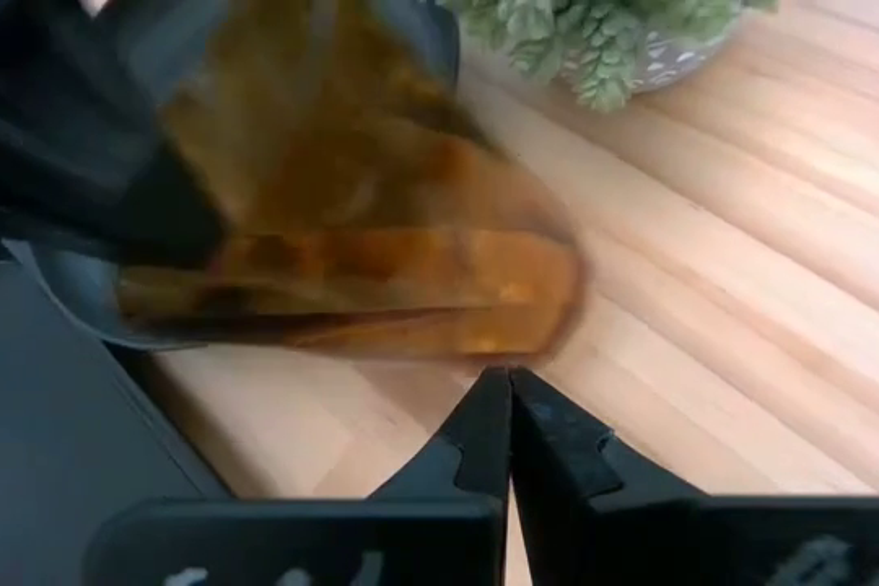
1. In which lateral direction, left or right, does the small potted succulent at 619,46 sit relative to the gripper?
right
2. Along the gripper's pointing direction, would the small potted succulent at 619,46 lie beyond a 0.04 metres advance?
yes
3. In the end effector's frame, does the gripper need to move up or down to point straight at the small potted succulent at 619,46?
up
